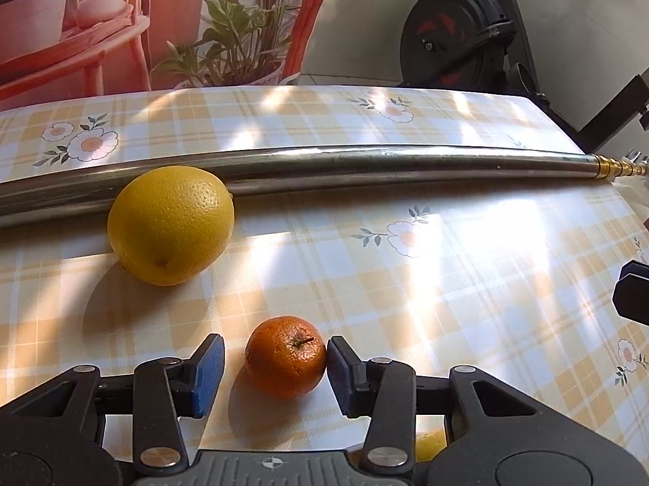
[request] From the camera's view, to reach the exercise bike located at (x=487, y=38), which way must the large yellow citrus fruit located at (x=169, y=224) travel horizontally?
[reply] Right
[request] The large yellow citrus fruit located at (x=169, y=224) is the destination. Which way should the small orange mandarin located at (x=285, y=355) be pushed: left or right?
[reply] Left
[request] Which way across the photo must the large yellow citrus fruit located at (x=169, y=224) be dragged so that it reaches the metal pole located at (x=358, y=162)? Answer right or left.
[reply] Right
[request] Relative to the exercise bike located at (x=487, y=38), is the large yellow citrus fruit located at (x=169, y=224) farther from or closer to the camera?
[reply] Closer
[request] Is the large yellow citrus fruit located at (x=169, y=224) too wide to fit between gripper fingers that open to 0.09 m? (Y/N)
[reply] N
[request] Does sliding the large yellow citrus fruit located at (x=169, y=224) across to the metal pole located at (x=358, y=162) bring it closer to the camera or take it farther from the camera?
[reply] Farther
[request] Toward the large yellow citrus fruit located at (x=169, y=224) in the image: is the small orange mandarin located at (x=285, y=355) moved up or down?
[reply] Up
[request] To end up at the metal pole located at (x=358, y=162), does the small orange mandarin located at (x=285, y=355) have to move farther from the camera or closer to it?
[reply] Farther
